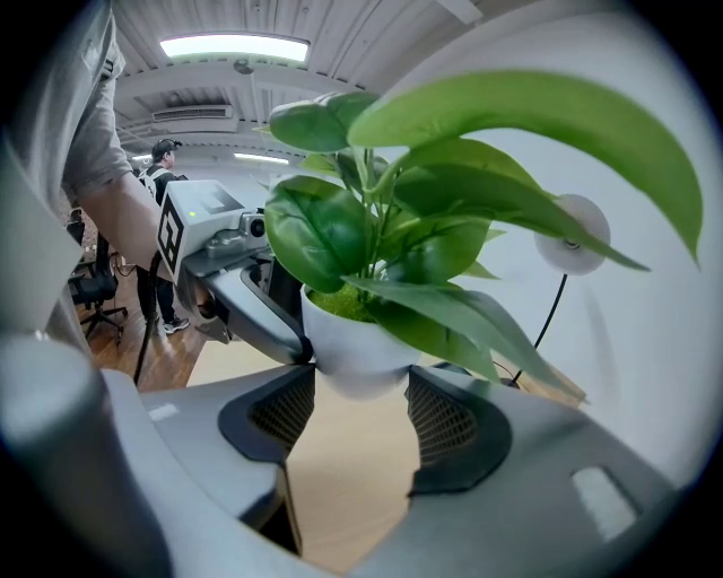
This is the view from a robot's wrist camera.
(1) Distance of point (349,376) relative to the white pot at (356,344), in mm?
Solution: About 25 mm
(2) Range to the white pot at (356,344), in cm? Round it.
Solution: About 8 cm
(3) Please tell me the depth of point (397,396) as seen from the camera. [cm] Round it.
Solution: About 34 cm
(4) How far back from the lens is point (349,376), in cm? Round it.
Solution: About 9 cm
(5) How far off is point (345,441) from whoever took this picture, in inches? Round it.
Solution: About 9 in
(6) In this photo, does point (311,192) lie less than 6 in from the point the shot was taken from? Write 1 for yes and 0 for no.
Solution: 1
